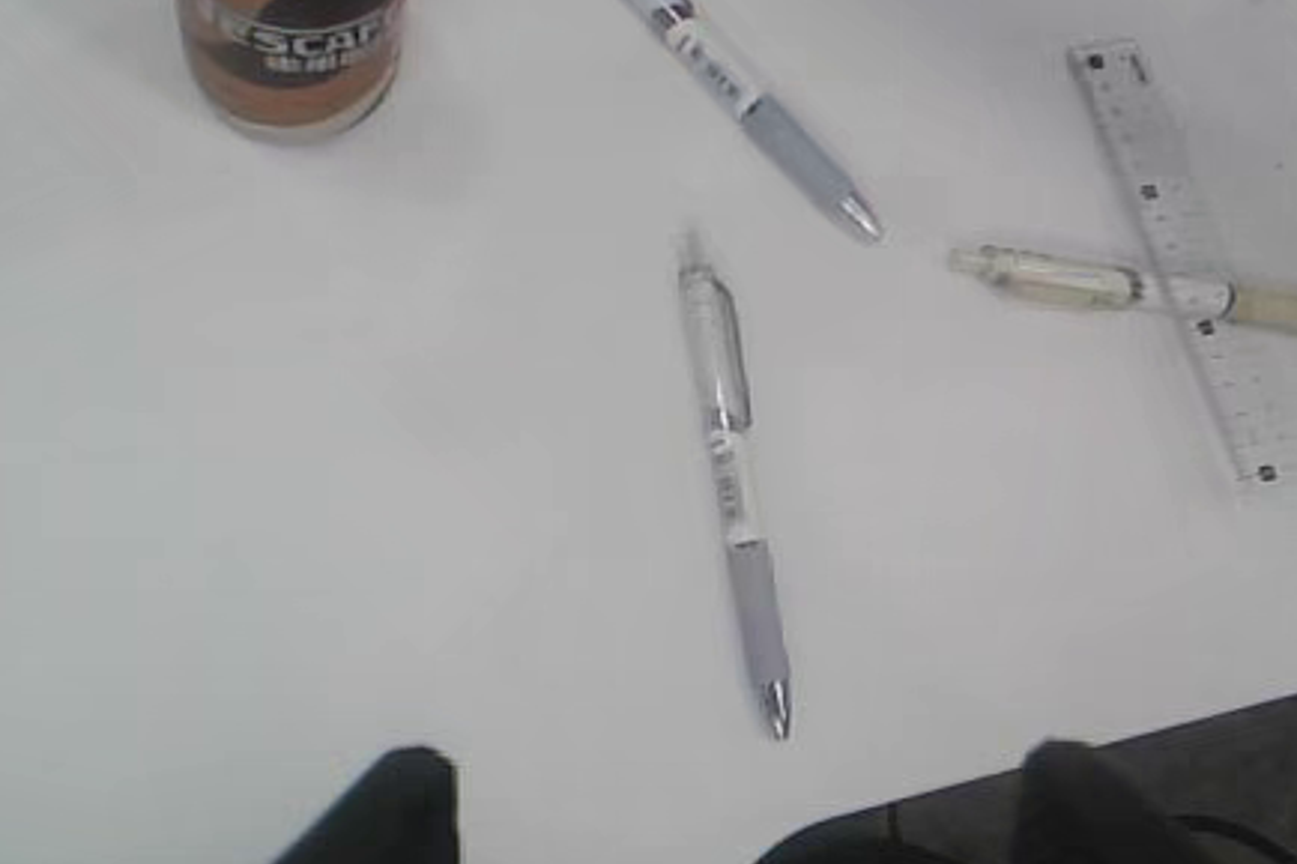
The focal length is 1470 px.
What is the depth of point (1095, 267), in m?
0.468
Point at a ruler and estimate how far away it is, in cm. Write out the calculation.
Location: (1146, 144)
Edges: (1106, 42), (1276, 483)
Size in the image = √((1276 - 1106)² + (483 - 42)²) = 473 px
Physical size ≈ 15.7 cm
Distance from the camera = focal length × physical size / size in the image = 1470 × 15.7 / 473 = 48.8 cm
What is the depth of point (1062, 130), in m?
0.485
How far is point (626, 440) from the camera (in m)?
0.419
